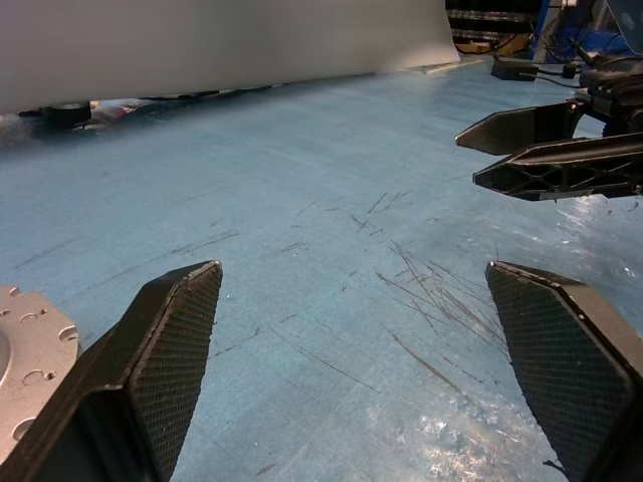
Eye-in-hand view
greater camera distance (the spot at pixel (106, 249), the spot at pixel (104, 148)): The spot at pixel (104, 148).
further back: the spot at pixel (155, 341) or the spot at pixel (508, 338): The spot at pixel (508, 338).
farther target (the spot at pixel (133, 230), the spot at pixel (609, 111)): The spot at pixel (133, 230).
